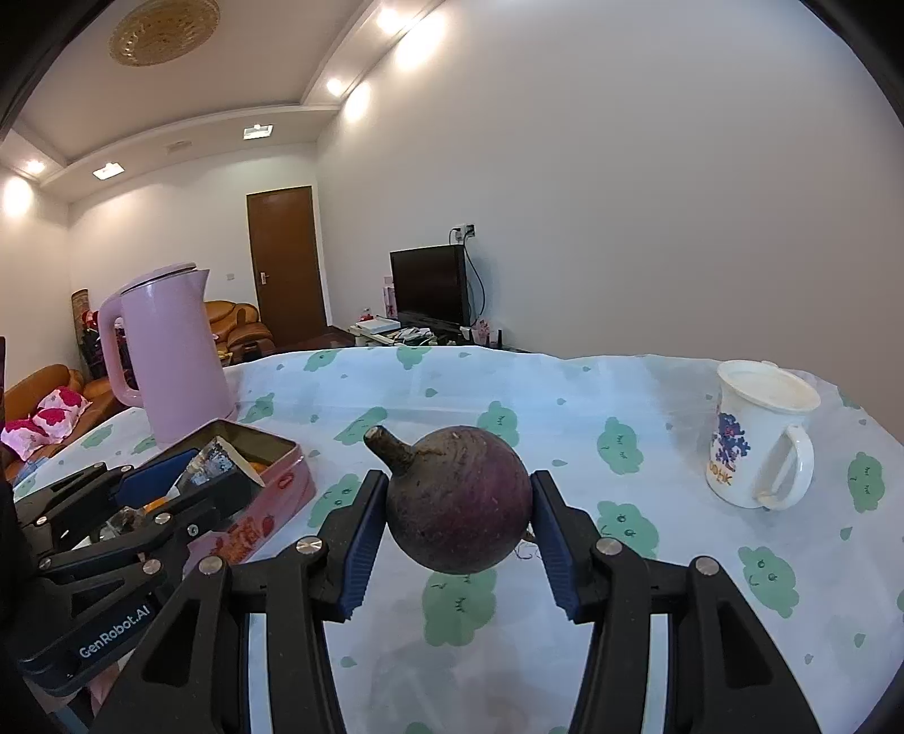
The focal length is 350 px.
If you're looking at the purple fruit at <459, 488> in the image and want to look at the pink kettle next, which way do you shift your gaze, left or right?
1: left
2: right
1
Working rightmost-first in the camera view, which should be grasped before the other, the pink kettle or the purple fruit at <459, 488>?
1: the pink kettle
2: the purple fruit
2
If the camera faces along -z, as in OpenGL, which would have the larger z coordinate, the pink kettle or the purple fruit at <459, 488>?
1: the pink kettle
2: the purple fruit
2
